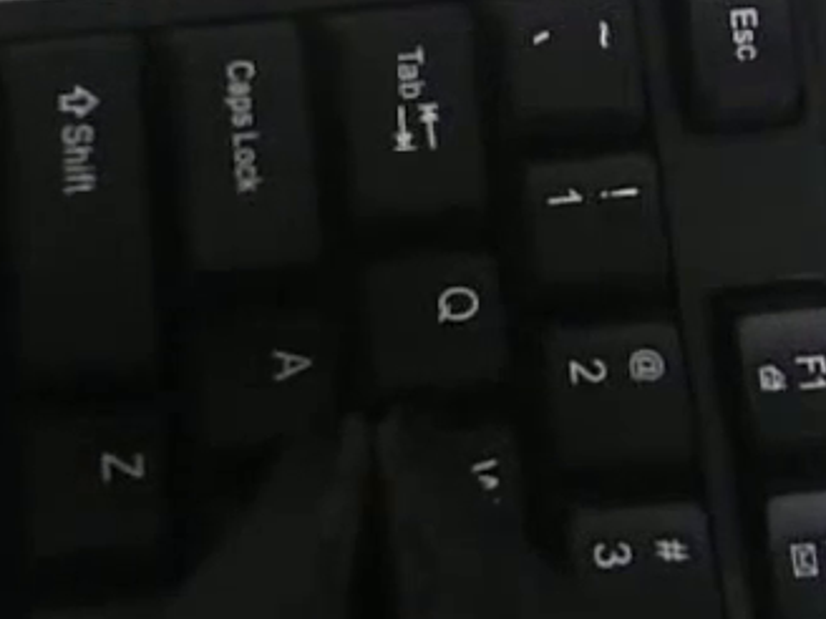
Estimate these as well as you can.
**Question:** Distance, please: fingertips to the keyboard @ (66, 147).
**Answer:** My estimate: 0.057 meters.

